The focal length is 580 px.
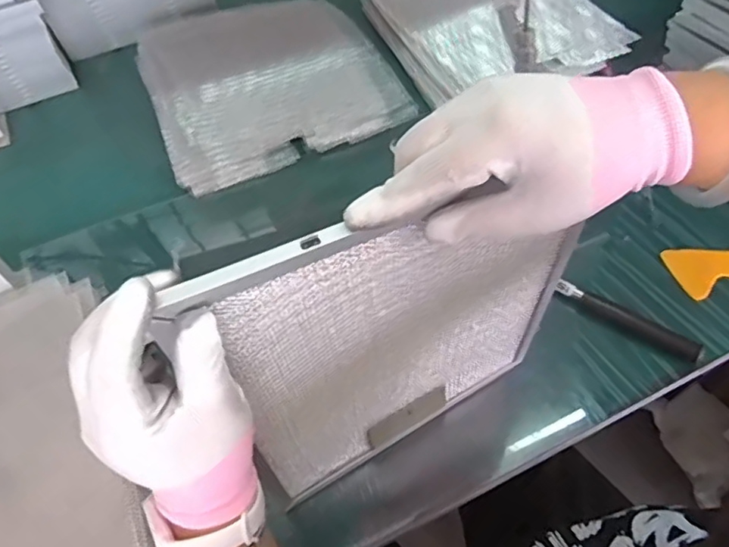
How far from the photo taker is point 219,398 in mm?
300

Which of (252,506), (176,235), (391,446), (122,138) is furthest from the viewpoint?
(176,235)

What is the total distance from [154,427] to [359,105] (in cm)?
60.9

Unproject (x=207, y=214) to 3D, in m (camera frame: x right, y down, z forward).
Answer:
(-0.338, -0.127, 1.290)

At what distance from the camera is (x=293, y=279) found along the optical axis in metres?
0.309

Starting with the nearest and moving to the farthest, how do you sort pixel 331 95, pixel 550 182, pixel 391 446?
pixel 550 182, pixel 391 446, pixel 331 95

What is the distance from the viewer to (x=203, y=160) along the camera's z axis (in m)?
0.747

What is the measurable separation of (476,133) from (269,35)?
71.7cm

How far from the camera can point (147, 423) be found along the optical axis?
0.274m

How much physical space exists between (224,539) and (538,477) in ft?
1.621

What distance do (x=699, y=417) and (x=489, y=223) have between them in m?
1.103

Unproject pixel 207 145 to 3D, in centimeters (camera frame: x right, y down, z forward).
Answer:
(-19.8, -16.2, 75.2)

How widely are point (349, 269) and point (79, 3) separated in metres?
0.847

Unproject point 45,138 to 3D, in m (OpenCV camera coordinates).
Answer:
(-0.499, -0.212, 0.952)

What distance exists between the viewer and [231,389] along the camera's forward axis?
0.309 m

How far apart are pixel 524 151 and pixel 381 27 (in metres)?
0.770

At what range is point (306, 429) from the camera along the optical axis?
47.0cm

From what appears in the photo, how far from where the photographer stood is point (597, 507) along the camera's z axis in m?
0.689

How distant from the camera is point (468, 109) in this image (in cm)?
27.3

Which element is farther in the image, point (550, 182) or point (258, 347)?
point (258, 347)

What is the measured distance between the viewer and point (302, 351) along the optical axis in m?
0.370

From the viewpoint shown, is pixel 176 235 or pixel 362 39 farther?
pixel 176 235

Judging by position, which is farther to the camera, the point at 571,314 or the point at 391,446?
the point at 571,314
